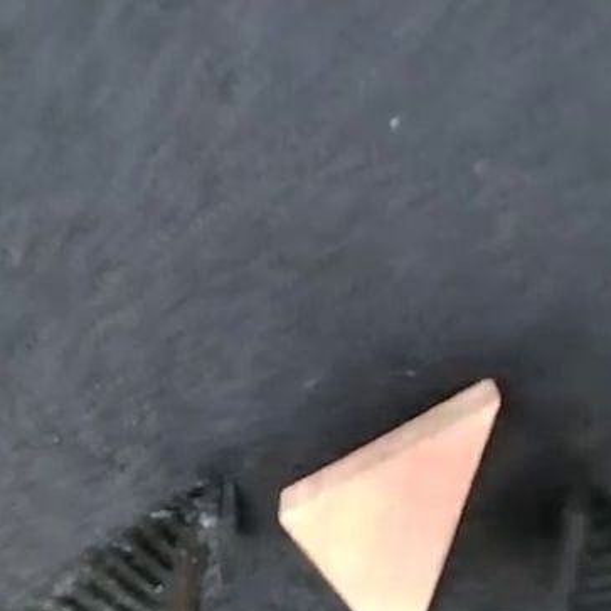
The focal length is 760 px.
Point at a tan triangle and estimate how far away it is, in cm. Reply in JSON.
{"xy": [374, 517], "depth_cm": 10.6}
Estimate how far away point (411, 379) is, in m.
0.109
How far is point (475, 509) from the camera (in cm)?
11.8
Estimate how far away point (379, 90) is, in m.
0.093
